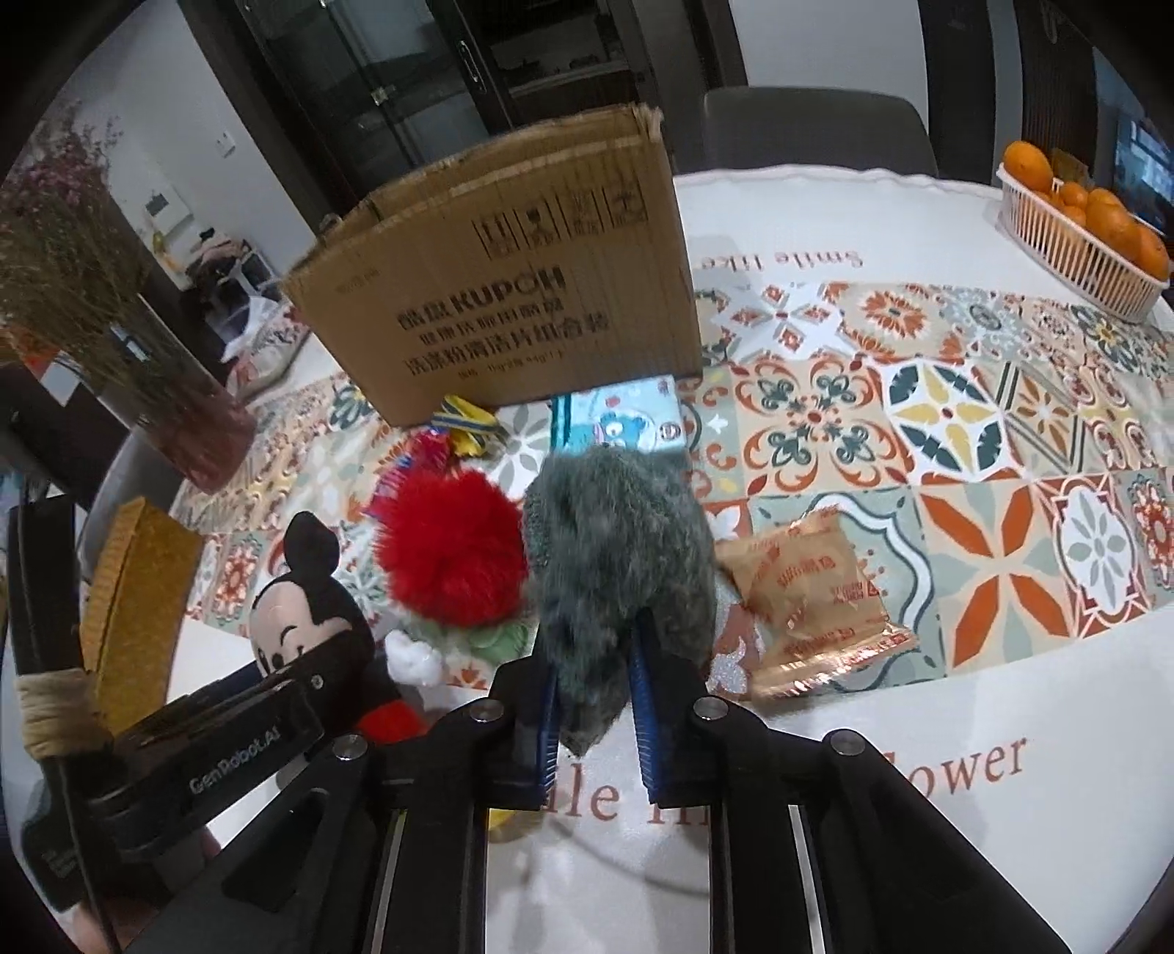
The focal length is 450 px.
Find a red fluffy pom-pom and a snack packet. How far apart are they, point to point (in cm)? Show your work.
Red fluffy pom-pom: at (456, 551), depth ≈ 17.9 cm
Snack packet: at (808, 602), depth ≈ 15.5 cm
Difference across the image ≈ 13.8 cm
Depth difference = 17.9 − 15.5 = 2.4 cm
Distance = √(difference across the image² + depth difference²) = √(13.8² + 2.4²) = 14.0 cm
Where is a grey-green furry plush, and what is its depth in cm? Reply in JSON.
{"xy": [624, 573], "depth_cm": 11.2}
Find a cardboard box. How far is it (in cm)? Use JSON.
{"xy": [514, 279], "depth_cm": 21.0}
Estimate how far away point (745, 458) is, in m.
0.230
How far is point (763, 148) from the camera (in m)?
0.435
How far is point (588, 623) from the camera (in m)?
0.110
